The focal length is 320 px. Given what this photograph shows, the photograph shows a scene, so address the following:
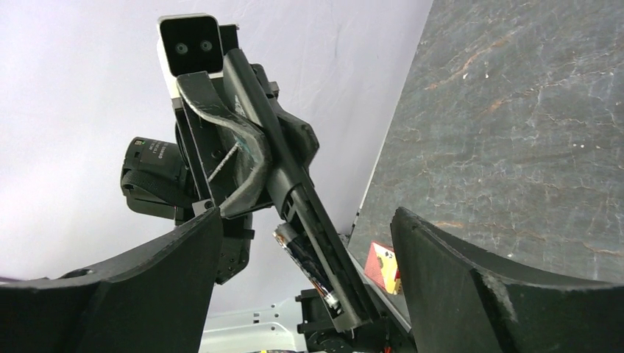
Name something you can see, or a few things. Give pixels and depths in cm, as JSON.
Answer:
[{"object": "remote control", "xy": [327, 235], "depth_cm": 13.1}, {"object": "dark-and-silver battery", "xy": [303, 263], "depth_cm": 14.0}]

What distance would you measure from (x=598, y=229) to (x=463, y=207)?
16.0cm

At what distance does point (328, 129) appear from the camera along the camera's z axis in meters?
0.740

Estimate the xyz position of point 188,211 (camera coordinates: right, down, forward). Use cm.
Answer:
(-11.2, 3.1, 29.2)

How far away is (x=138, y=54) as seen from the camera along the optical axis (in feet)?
2.016

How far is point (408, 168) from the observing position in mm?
576

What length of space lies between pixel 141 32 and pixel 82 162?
0.926 ft

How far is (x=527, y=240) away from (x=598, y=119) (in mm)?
135

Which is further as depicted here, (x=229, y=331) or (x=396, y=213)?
(x=229, y=331)

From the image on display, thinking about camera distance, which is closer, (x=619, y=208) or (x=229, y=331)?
(x=619, y=208)

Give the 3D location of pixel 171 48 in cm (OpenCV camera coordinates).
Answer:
(-10.1, -9.4, 23.0)

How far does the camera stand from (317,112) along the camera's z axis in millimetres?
725

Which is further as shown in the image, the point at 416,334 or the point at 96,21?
the point at 96,21

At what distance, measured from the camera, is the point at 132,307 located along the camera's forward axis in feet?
0.240

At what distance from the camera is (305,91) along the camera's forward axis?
0.708 metres

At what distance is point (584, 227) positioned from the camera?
290 millimetres

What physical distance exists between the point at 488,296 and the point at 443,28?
2.099 feet

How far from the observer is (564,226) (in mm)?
306
